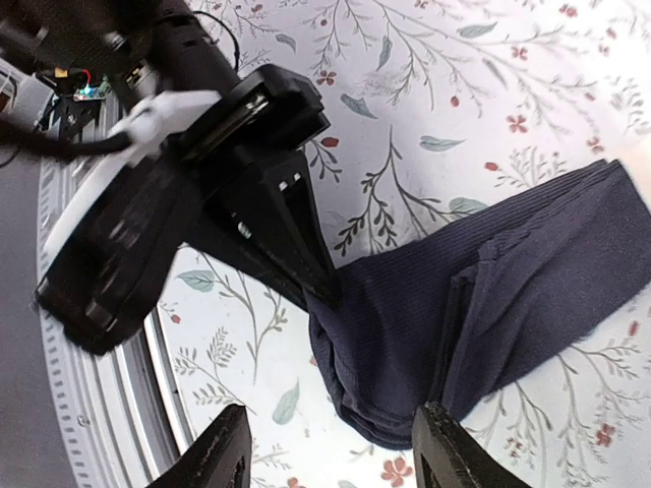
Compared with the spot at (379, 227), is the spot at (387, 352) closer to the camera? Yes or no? yes
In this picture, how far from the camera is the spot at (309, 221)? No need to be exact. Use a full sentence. The distance between the lens and the spot at (309, 221) is 0.17 m.
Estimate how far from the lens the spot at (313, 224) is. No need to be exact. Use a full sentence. The distance between the camera and the spot at (313, 224) comes out to 0.17 m.
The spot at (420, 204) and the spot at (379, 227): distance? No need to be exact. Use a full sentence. Measured point to point, the spot at (420, 204) and the spot at (379, 227) are 0.03 m apart.
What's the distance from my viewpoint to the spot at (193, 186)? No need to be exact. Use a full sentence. The z-distance from the camera to the spot at (193, 186) is 0.09 m.
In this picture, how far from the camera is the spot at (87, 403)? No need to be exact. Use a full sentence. The spot at (87, 403) sits 0.22 m from the camera.
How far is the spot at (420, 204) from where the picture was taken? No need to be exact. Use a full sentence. In this image, the depth of the spot at (420, 204) is roughly 0.19 m.
